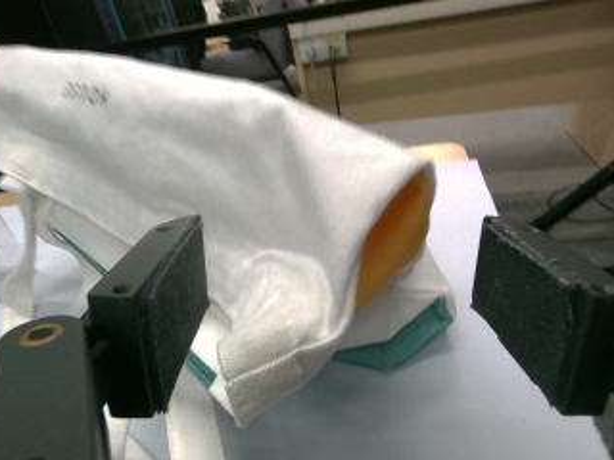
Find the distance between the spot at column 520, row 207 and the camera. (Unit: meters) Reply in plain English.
The camera is separated from the spot at column 520, row 207 by 1.55 m.
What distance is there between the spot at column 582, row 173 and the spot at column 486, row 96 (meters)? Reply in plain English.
The straight-line distance between the spot at column 582, row 173 and the spot at column 486, row 96 is 0.56 m.
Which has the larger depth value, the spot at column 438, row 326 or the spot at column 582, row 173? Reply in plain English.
Seen from the camera, of the spot at column 438, row 326 and the spot at column 582, row 173 the further one is the spot at column 582, row 173.
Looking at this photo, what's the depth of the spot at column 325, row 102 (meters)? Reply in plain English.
The distance from the camera to the spot at column 325, row 102 comes out to 1.61 m.
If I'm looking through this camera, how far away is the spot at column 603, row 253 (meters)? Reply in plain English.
In this image, the depth of the spot at column 603, row 253 is roughly 1.26 m.
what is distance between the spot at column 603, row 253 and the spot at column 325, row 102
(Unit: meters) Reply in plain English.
The spot at column 325, row 102 lies at a distance from the spot at column 603, row 253 of about 1.08 m.
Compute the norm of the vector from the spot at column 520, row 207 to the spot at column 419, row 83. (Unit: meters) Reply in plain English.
In the real scene, the spot at column 520, row 207 and the spot at column 419, row 83 are separated by 0.60 m, point to point.
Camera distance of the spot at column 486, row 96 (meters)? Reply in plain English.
Measured from the camera, the spot at column 486, row 96 is 1.51 m away.
